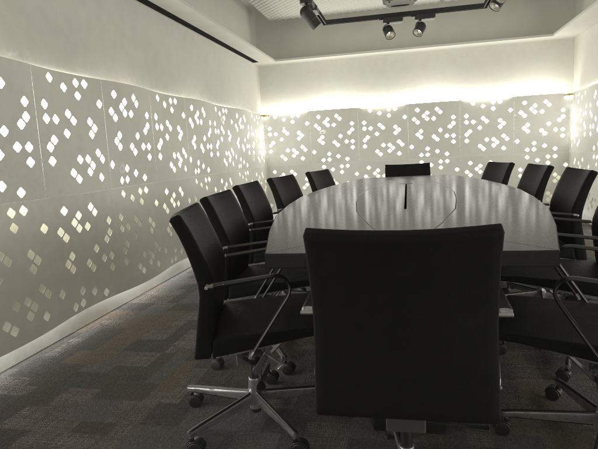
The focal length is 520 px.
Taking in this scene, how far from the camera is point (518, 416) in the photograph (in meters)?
1.62

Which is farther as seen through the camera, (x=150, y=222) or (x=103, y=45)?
(x=150, y=222)

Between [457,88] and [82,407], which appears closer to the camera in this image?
[82,407]

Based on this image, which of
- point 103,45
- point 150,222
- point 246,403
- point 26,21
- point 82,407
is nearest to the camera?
point 246,403

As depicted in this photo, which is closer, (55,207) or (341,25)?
(55,207)

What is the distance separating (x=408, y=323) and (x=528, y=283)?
1.12 meters

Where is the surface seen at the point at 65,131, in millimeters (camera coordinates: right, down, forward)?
(-1284, -508, 2842)

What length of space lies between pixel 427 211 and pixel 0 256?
6.29 ft

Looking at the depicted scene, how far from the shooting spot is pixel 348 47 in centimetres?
634

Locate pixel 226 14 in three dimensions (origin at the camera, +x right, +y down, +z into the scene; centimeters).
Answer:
(-76, -222, 548)

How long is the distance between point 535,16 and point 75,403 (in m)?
6.08

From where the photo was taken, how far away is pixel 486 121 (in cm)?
615

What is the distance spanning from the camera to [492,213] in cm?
193

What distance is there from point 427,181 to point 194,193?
1927mm

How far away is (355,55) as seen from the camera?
6182 mm

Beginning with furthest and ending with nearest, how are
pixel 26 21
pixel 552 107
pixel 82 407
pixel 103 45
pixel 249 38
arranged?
pixel 249 38 → pixel 552 107 → pixel 103 45 → pixel 26 21 → pixel 82 407

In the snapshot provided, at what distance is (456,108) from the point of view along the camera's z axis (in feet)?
19.9

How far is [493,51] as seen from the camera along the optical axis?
19.8ft

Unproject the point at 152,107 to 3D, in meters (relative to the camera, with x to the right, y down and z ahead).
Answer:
(-1.05, -0.83, 3.70)

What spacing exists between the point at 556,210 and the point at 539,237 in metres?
1.66

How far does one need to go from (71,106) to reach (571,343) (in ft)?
8.59

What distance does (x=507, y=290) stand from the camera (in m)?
3.10

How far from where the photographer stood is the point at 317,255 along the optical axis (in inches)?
44.6
